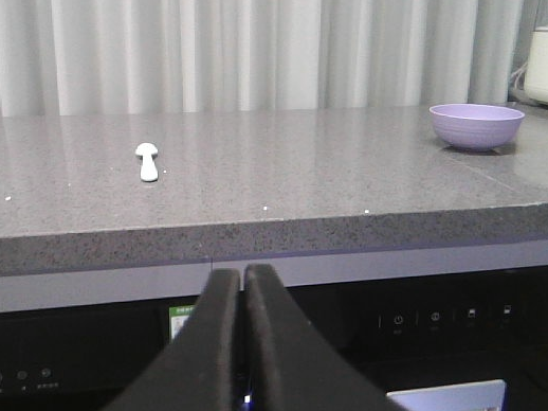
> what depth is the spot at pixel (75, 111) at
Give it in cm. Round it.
109cm
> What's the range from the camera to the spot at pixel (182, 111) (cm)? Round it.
114cm
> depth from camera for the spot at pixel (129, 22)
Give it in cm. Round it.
104cm
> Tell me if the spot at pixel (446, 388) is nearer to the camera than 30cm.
nope
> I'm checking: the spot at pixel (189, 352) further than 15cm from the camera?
nope
